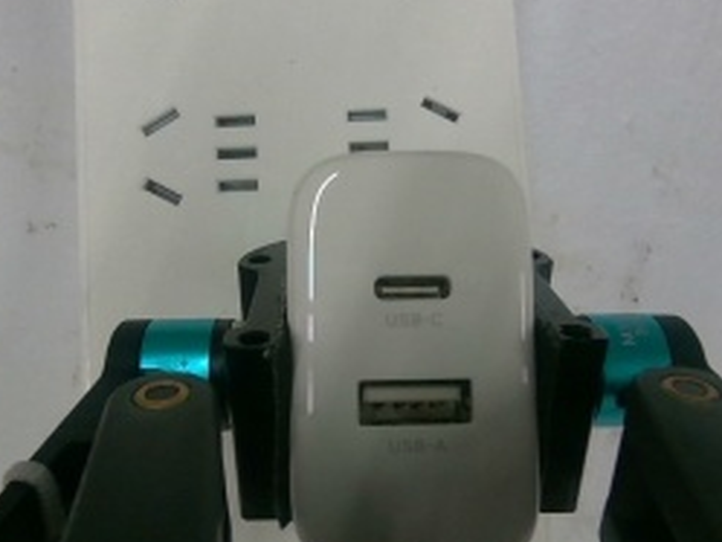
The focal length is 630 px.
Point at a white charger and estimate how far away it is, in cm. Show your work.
Position in the image: (410, 250)
Edge pixels: (298, 365), (532, 361)
Size in the image = √((532 − 298)² + (365 − 361)²) = 234 px
True size ≈ 3.2 cm
Depth = focal length × true size ÷ size in the image = 630 × 3.2 ÷ 234 = 8.6 cm
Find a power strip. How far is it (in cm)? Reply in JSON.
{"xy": [247, 79], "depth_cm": 12.0}
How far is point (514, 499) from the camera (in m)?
0.085
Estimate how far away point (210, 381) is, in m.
0.089
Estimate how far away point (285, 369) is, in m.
0.086
